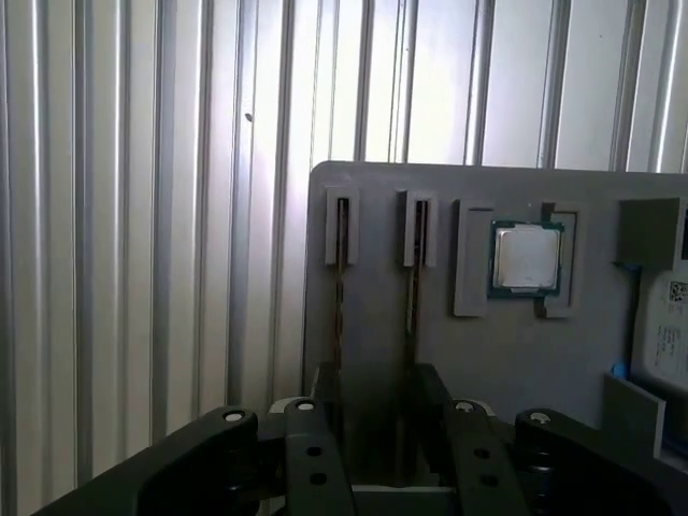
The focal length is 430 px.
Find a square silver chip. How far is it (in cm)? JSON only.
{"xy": [527, 247], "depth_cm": 20.6}
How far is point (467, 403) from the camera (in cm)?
12.0
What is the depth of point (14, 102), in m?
0.210
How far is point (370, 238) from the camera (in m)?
0.212
